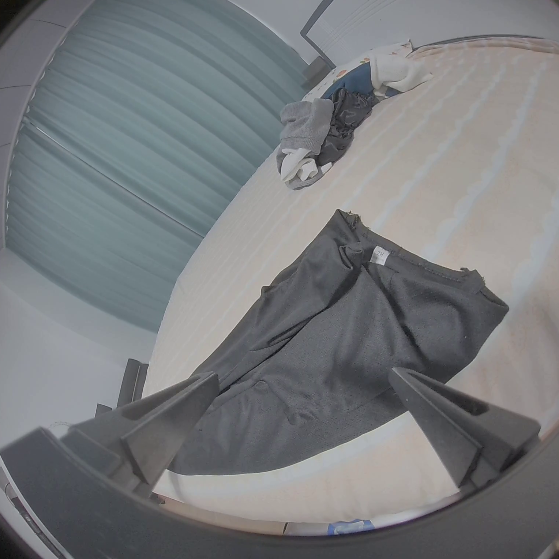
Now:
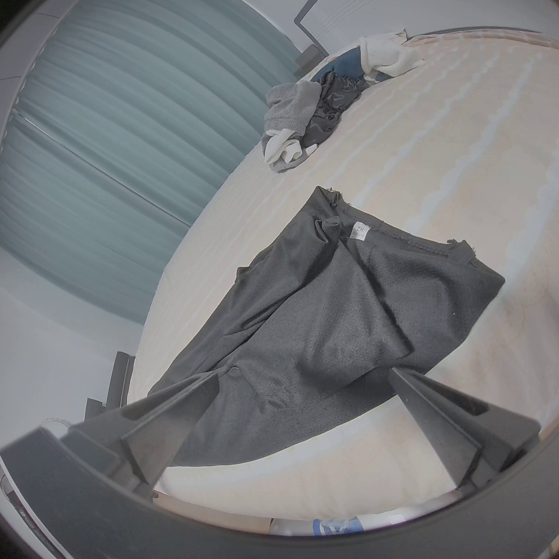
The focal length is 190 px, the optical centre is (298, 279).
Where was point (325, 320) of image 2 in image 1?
[351, 340]
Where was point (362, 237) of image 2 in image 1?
[382, 262]
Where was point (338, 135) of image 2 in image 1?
[352, 153]
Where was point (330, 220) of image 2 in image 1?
[353, 247]
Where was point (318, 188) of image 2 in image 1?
[338, 211]
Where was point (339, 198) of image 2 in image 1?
[358, 221]
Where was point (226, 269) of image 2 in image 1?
[246, 284]
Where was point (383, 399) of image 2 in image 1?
[404, 410]
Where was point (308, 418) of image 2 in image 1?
[336, 428]
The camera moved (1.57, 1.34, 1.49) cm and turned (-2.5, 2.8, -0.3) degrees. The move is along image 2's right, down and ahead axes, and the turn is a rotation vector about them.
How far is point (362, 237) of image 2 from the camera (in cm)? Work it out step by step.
Same point in image 1: (382, 262)
Lens distortion: small
Corrected for the turn = (382, 262) rotated by (2.5, -2.8, 0.3) degrees = (372, 254)
Shift in y = 254 - 237 = 17 px
Pixels from centre = 254 - 279 = -25 px
Depth = (focal length · move down - pixels from centre · move ahead) / shift = (190 · 1.34 - (-25) · 1.49) / 17 = (254.6 - (-37.25)) / 17 = 291.85 / 17 = 17.2 cm
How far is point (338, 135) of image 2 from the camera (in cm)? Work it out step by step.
Same point in image 1: (352, 153)
Lens distortion: too large to triangulate
Depth ≈ 30.0 cm
